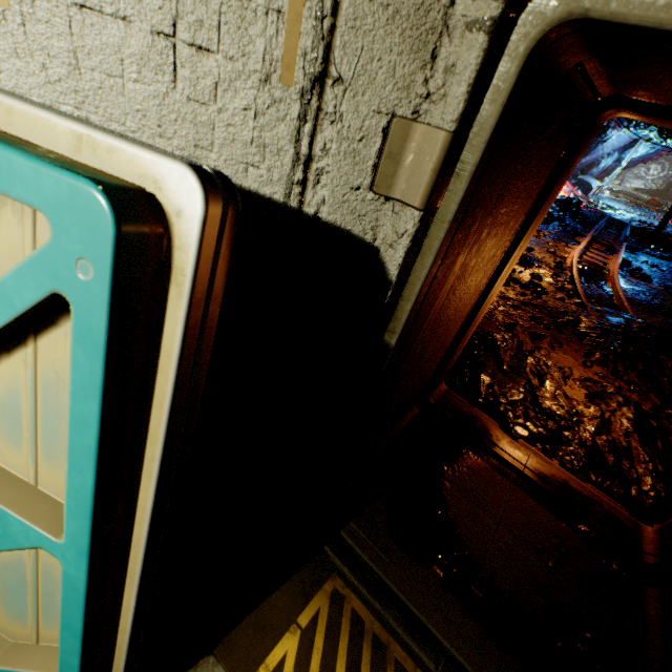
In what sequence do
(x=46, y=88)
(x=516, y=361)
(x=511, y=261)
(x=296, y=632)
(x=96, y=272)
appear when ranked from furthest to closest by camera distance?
(x=516, y=361)
(x=511, y=261)
(x=296, y=632)
(x=46, y=88)
(x=96, y=272)

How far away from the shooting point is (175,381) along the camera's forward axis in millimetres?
712

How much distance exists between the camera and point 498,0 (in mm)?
677

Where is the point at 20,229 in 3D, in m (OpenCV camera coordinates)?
(-0.63, -0.21, 0.67)

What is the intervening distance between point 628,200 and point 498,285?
33.3m

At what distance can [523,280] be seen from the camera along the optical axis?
6.04 meters

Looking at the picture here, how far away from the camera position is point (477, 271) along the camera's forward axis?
6.27 feet

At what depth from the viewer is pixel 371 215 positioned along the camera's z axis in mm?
987

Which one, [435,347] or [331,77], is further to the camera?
[435,347]

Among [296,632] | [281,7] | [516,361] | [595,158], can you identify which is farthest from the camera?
[595,158]

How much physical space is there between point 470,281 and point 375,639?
197cm

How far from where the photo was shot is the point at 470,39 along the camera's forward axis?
28.6 inches

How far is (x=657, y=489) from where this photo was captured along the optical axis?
283cm

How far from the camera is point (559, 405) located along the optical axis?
3.38 metres

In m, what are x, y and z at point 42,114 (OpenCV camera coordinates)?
(-0.54, -0.40, 0.61)

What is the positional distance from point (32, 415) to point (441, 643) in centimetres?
210

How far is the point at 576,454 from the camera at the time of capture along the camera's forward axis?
3033 mm

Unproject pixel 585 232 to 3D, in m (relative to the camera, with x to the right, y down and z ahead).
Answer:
(8.26, -3.43, 11.13)

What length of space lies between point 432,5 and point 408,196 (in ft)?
1.26

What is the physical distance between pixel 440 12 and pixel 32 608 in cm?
210

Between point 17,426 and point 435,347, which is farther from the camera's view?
point 435,347

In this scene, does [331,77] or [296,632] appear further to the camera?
[296,632]

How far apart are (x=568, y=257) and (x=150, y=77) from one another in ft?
30.7
